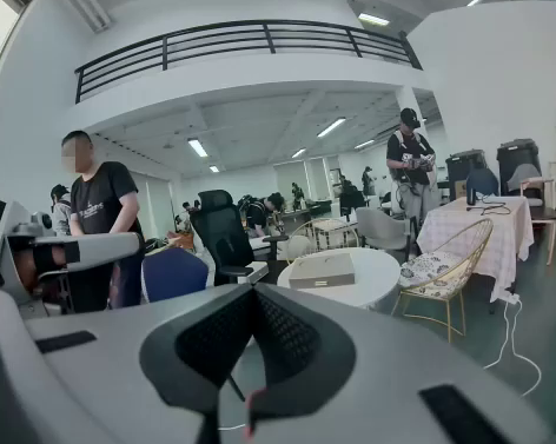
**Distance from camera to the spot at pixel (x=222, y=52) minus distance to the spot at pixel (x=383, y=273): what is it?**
About 1.07 m further away.

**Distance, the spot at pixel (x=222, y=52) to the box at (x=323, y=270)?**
They're about 2.81 m apart.

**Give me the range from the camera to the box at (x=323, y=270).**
0.68 m.

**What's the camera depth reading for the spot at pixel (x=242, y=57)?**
1.61 m, roughly.

